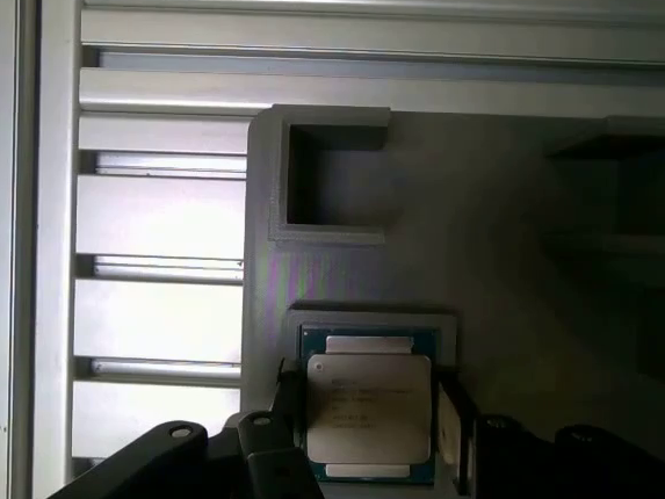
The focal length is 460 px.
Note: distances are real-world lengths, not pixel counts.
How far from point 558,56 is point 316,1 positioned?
93 mm

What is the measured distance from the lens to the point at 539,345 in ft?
0.546

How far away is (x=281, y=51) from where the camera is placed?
0.558 ft

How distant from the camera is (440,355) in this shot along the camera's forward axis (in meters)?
0.160

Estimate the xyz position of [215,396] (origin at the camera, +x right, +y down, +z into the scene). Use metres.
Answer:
(-0.045, 0.056, 0.176)

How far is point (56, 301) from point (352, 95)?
0.137 meters

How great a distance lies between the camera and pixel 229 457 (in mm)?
102

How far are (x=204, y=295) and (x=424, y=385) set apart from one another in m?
0.087

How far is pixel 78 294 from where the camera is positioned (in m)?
0.175

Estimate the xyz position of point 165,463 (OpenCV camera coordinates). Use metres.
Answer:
(-0.033, 0.042, 0.090)

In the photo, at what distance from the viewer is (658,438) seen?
0.167 meters

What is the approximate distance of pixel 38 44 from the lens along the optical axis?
0.175 m

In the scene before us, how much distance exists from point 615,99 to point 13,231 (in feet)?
0.760

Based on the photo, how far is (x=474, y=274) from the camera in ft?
0.543

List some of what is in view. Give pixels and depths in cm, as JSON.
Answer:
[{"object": "cpu", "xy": [369, 405], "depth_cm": 15.5}]
